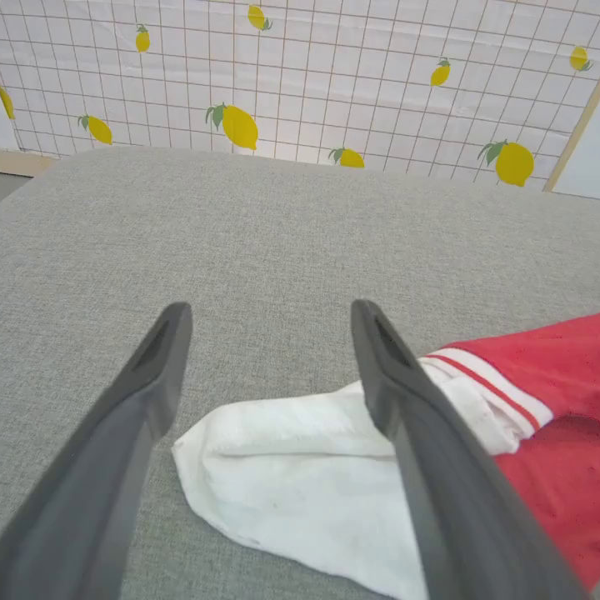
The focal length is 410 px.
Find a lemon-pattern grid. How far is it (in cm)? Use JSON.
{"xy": [435, 88], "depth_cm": 77.3}
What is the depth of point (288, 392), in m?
0.19
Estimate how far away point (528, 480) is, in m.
0.15
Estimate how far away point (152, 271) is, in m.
0.26
